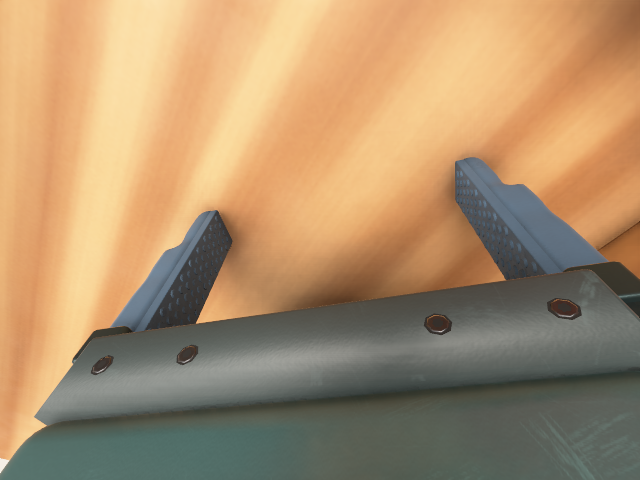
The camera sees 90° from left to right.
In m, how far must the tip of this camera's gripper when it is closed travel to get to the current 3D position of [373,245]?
0.032

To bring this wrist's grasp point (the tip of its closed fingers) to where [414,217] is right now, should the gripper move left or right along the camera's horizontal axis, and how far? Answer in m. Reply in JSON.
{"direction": "right", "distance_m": 0.039}

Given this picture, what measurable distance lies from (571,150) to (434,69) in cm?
6.9

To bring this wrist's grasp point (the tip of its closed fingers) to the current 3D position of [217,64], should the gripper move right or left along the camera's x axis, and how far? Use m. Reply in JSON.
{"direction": "left", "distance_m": 0.045}

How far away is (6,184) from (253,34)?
0.461 feet

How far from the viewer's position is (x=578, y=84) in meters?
0.118

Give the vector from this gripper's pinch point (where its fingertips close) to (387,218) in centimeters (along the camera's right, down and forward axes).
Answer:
(2.7, 0.6, 0.3)

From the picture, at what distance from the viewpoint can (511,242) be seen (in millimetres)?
93

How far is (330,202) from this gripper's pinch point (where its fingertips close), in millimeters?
2

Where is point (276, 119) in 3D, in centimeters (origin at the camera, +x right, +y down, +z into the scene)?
(-1.8, -4.9, 13.0)

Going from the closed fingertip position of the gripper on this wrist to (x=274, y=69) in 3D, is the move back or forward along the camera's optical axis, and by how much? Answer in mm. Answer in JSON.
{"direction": "back", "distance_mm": 32}

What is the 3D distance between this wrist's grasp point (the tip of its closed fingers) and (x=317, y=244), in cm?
2.5

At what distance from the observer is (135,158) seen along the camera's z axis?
142 mm

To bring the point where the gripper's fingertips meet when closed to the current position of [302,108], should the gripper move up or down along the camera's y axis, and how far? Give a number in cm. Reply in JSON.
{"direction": "up", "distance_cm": 3.6}

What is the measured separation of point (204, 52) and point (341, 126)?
0.189ft

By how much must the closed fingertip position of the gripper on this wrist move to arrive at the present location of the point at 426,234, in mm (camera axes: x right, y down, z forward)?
(47, 14, 8)

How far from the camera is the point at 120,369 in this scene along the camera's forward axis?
6.7cm

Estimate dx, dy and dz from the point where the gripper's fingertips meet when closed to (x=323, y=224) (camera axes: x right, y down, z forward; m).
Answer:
(-0.005, 0.009, 0.007)

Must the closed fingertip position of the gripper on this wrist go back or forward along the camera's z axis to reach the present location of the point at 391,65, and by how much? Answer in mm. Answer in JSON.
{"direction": "back", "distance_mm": 35}

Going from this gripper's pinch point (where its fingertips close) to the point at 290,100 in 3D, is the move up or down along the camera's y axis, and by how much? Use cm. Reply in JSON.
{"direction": "up", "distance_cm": 3.8}
